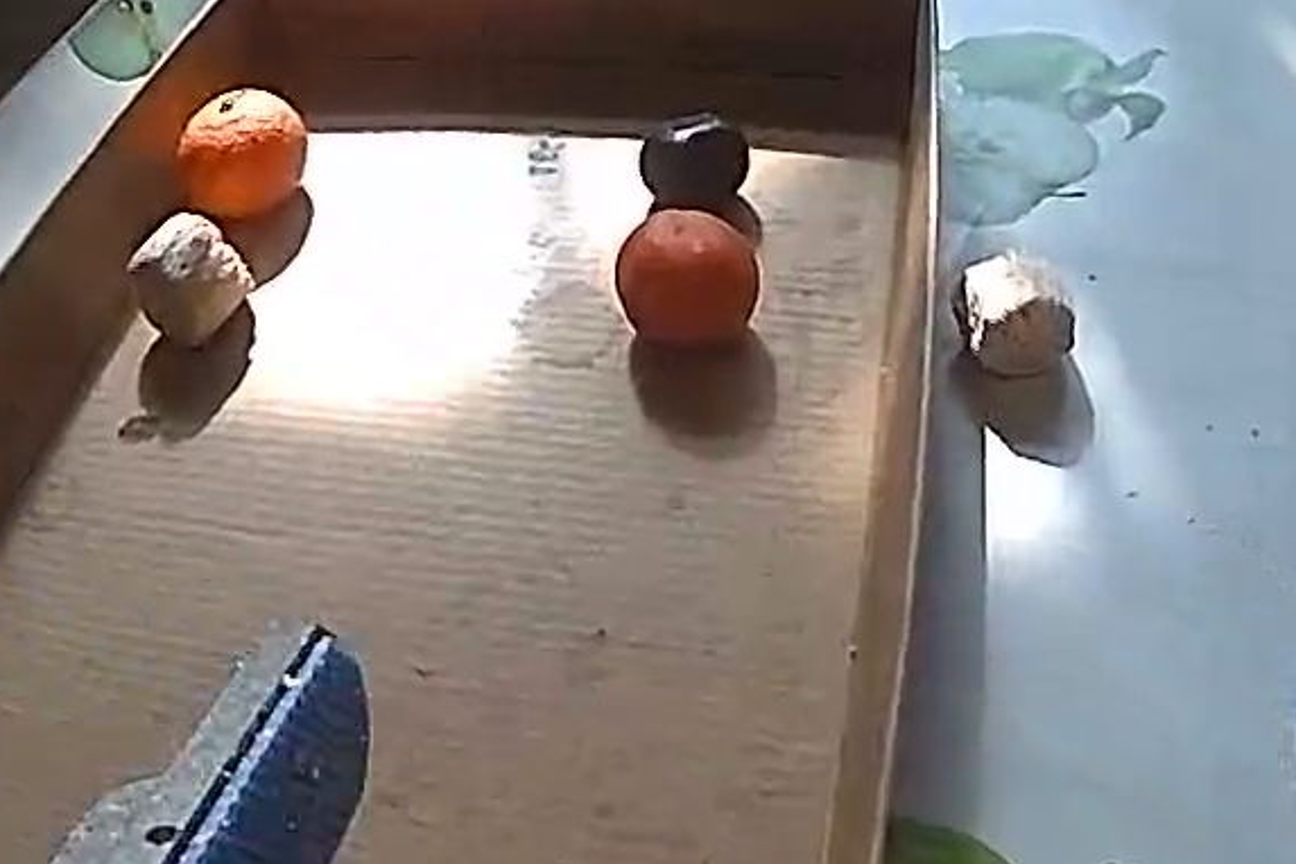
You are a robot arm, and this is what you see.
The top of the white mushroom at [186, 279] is 1.2 inches above the table.
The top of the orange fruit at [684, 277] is 1.1 inches above the table.
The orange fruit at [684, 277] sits 11.8 inches from the camera.
